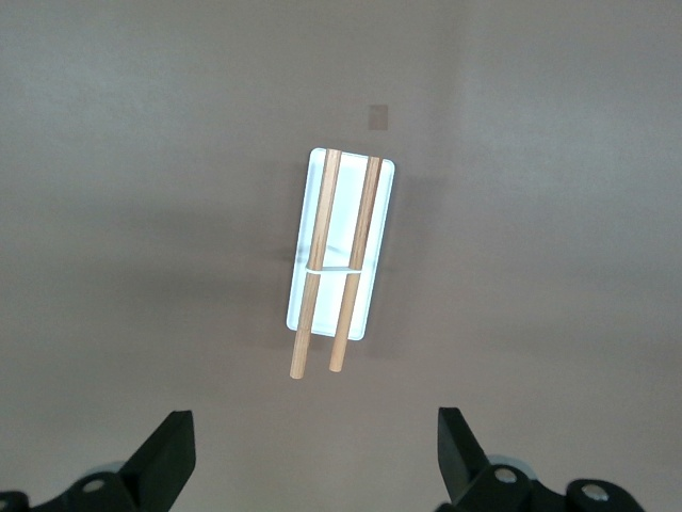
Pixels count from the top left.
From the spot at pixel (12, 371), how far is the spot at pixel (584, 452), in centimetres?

That's roughly 83.8 centimetres.

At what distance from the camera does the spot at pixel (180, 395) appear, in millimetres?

594 millimetres.

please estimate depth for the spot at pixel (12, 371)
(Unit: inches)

That's 23.2 inches.

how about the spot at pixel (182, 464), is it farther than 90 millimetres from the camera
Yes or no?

Yes.

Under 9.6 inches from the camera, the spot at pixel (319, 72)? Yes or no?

No.

